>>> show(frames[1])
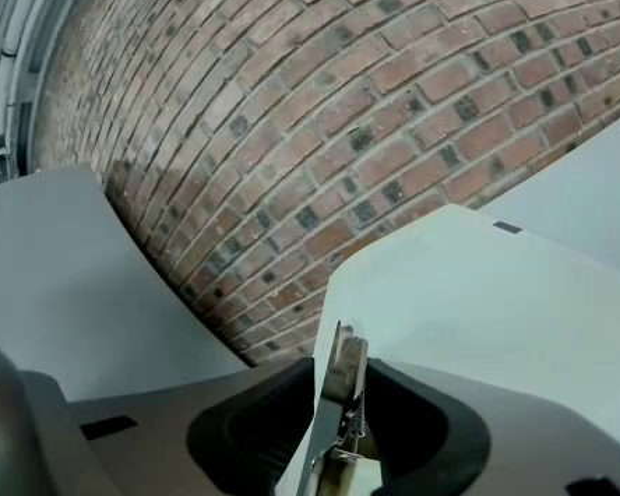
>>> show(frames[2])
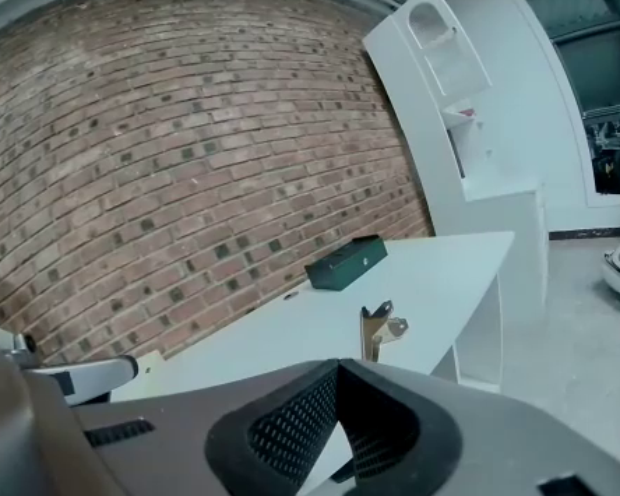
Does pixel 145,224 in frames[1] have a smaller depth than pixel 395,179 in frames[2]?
Yes
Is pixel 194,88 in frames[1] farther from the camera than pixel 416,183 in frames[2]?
No
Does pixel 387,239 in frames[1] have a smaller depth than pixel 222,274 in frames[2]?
Yes
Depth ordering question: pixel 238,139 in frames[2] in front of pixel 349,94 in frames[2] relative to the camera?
Yes
